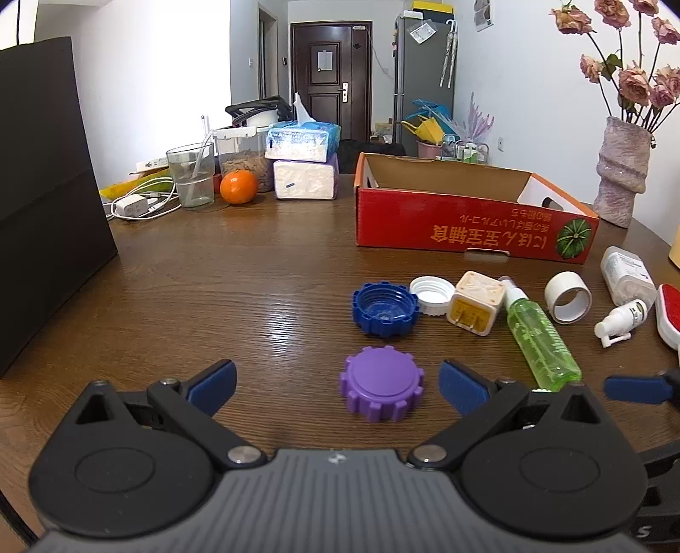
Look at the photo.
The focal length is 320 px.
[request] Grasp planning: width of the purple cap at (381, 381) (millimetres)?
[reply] Maybe 50 millimetres.
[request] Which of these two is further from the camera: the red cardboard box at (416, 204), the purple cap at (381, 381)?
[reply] the red cardboard box
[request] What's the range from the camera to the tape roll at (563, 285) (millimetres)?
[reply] About 232 millimetres from the camera.
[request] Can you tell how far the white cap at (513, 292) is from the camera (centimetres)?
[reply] Roughly 25 centimetres.
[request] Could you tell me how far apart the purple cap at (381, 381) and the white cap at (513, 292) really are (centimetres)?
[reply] Somewhere around 15 centimetres.
